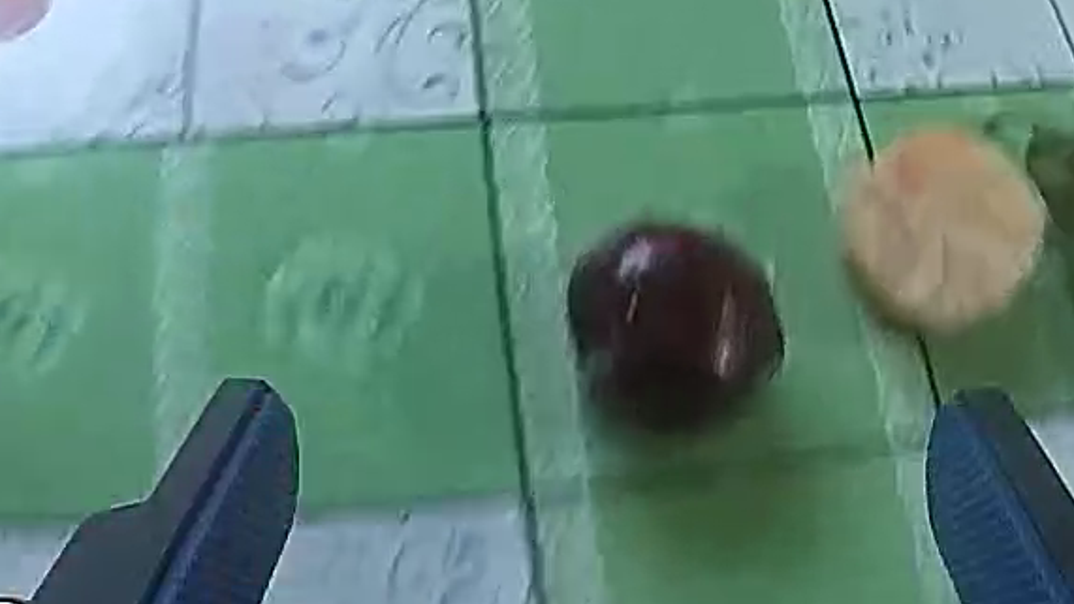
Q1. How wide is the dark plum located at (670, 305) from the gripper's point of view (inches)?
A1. Around 1.0 inches

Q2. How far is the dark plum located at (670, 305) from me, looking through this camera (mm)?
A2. Around 143 millimeters

